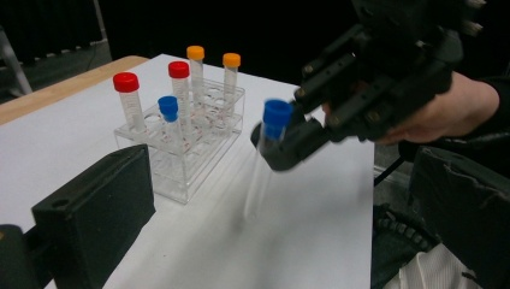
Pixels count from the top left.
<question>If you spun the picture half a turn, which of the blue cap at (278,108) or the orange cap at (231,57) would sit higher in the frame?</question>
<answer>the blue cap</answer>
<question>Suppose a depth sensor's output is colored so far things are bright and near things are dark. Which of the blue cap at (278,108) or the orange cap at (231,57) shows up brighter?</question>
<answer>the orange cap</answer>
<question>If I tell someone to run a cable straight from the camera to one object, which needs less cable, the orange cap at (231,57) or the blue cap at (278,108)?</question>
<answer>the blue cap</answer>
